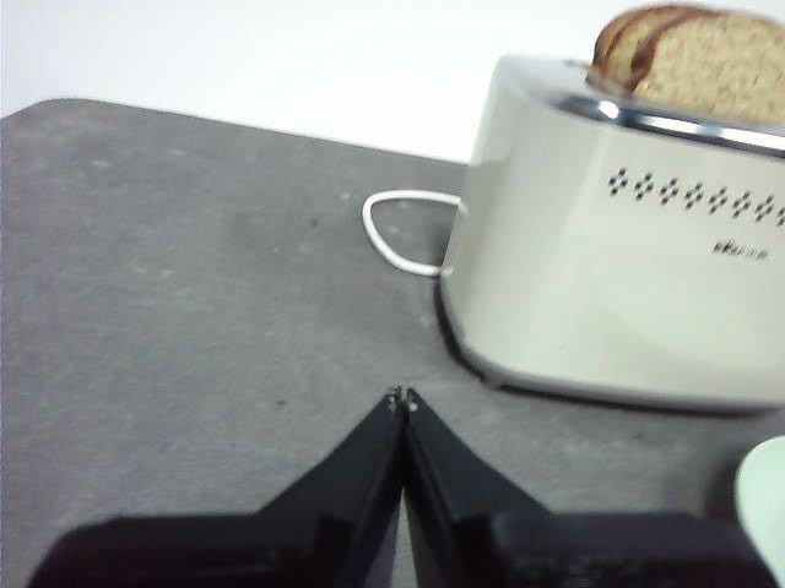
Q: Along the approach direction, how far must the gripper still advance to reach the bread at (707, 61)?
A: Around 258 mm
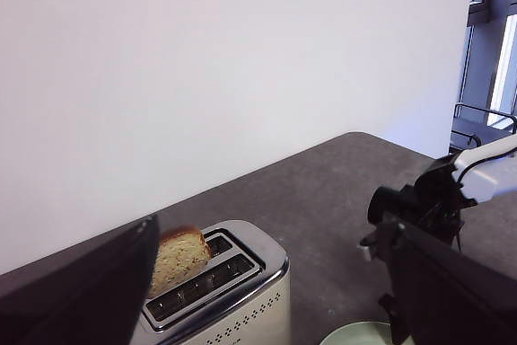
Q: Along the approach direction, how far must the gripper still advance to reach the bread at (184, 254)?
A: Around 342 mm
